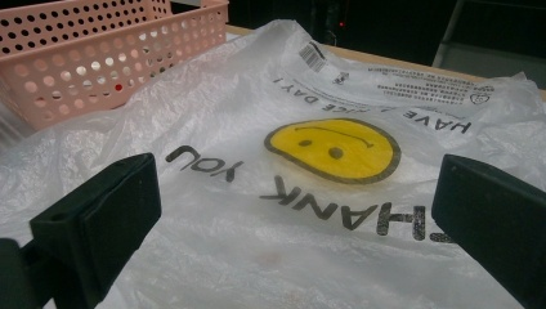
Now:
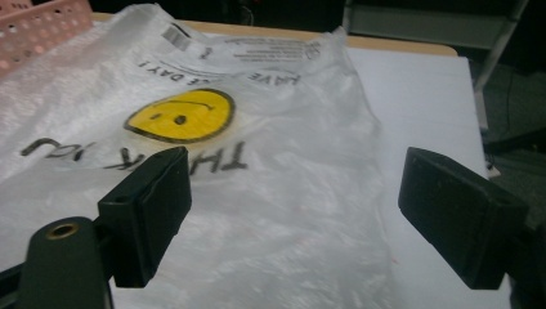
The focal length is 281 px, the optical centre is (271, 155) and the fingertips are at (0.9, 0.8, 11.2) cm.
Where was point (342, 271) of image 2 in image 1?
out of view
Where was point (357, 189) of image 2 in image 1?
out of view
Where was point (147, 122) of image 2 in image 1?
[297, 149]
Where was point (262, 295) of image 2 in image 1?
out of view
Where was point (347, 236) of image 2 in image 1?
out of view
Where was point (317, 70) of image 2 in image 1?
[493, 119]
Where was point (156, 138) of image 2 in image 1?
[311, 170]
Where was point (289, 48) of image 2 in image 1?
[450, 88]
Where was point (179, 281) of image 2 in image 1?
out of view
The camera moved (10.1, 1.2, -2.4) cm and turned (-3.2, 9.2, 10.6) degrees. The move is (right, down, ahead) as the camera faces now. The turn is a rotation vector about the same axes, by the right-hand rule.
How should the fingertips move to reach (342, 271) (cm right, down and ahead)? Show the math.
Same point in image 1: out of view, so can't triangulate
Estimated depth ≈ 15.6 cm
Right of the camera = (x − centre x) × depth / focal length = (342 − 271) × 15.6 / 281 = 3.9 cm
Down from the camera = (y − centre y) × depth / focal length = (271 − 155) × 15.6 / 281 = 6.4 cm
From the fingertips = (right, down, depth) − fingertips = (3.9, 6.4, 15.6) − (0.9, 0.8, 11.2) = (3.0, 5.6, 4.4) cm
Between the fingers? no
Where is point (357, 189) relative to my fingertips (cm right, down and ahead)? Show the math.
Same point in image 1: out of view, so can't triangulate
Estimated depth ≈ 20.2 cm
Right of the camera = (x − centre x) × depth / focal length = (357 − 271) × 20.2 / 281 = 6.2 cm
Down from the camera = (y − centre y) × depth / focal length = (189 − 155) × 20.2 / 281 = 2.4 cm
From the fingertips = (right, down, depth) − fingertips = (6.2, 2.4, 20.2) − (0.9, 0.8, 11.2) = (5.3, 1.6, 9.0) cm
Between the fingers? no
